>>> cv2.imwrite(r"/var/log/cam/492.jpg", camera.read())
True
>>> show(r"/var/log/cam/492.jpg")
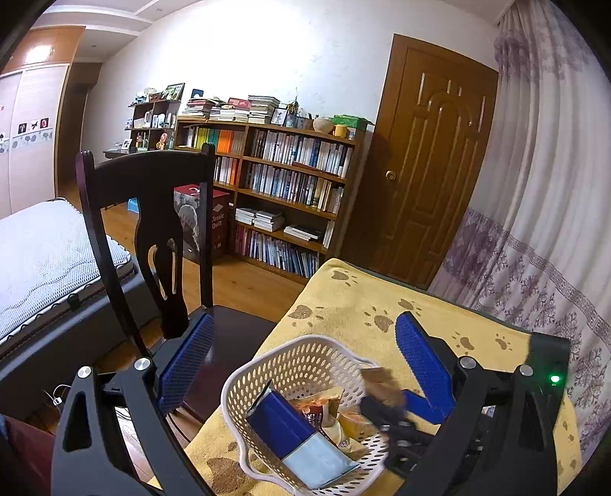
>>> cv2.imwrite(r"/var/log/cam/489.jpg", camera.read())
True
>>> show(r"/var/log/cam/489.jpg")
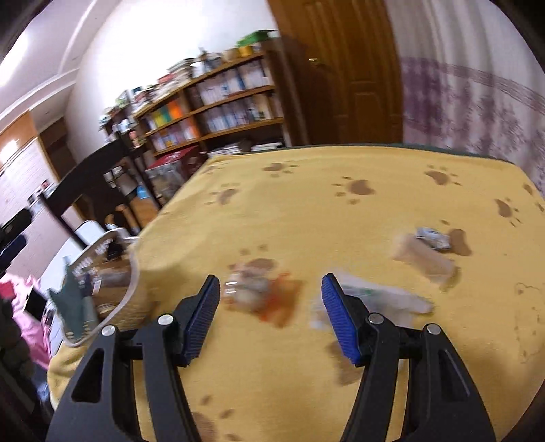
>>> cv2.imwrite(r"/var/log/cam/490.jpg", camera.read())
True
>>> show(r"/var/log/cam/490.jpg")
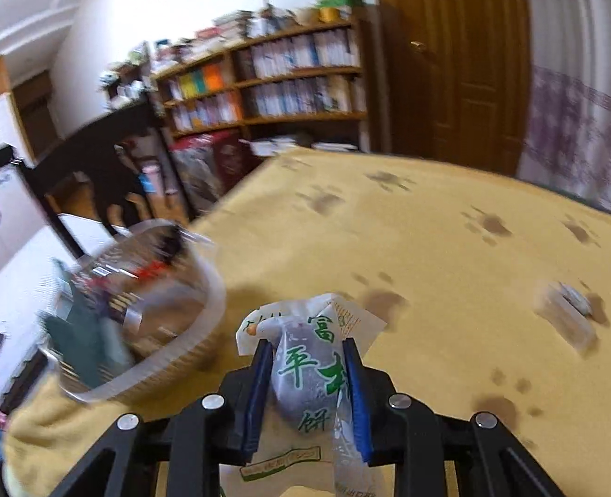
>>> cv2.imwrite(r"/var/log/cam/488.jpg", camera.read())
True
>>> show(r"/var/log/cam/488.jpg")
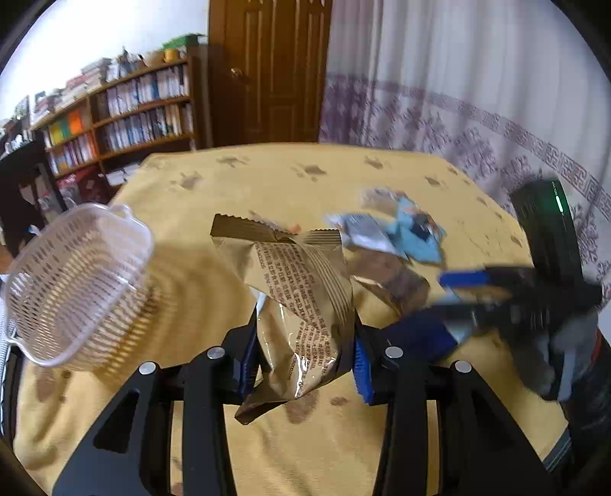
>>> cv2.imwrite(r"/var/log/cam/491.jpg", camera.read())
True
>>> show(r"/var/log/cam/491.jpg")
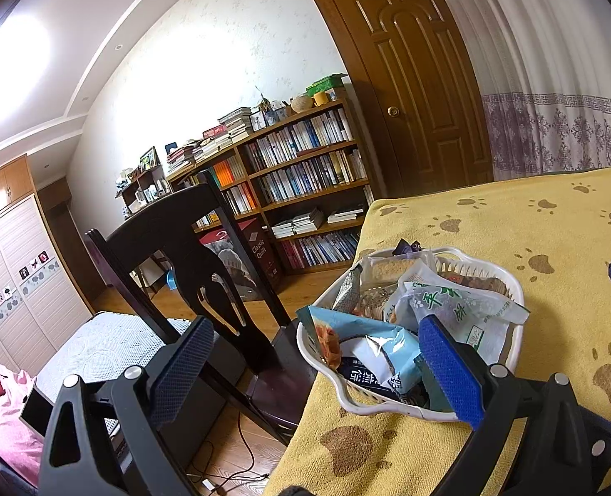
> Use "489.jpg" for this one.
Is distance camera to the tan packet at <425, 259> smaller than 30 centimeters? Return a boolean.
true
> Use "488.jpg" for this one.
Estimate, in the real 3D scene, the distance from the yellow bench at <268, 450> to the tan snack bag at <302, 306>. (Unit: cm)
12.7
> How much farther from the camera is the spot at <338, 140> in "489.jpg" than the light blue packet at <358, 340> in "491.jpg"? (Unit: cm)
138.1
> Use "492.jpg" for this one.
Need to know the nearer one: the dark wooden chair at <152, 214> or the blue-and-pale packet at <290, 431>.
blue-and-pale packet
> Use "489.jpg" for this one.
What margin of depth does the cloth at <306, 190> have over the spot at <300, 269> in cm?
10.1
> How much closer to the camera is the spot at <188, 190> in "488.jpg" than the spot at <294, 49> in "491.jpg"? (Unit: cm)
105.4
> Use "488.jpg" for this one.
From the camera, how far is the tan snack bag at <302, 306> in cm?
8.8
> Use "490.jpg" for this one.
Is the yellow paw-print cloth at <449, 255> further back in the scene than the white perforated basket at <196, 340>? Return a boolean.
true
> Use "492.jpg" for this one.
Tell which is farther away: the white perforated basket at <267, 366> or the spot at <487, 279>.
spot at <487, 279>
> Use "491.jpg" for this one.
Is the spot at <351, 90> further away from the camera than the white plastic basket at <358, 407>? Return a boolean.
true
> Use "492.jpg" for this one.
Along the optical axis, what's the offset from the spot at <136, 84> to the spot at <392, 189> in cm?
-42.7
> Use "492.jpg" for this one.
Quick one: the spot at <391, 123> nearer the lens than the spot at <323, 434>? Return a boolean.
false
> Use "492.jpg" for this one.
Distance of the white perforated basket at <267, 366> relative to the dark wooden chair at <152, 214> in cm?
45.5
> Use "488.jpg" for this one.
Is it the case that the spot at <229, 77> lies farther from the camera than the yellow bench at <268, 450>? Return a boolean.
true
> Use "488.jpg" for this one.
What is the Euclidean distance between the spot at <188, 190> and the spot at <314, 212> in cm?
20.6
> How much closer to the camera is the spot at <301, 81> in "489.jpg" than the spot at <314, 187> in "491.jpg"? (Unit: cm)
41.6
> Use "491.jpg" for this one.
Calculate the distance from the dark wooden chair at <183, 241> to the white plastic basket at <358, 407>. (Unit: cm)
55.1
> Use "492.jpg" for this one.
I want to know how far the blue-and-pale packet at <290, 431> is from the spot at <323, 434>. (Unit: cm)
3.7
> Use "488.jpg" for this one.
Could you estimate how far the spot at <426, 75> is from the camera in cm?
65.1
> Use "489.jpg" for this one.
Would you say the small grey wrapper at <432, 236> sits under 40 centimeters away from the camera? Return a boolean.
true
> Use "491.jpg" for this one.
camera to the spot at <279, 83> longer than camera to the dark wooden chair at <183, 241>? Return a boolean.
true
